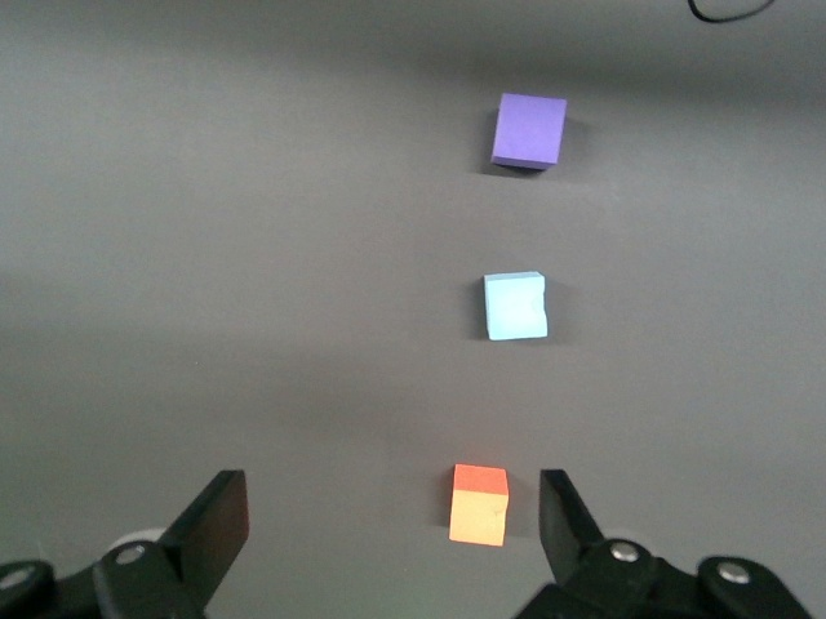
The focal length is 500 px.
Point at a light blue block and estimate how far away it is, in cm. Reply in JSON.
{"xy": [514, 295], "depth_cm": 50.6}
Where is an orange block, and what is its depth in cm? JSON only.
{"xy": [480, 486], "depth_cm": 56.0}
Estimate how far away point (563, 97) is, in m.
0.53
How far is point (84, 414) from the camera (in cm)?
64.6
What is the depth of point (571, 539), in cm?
11.6
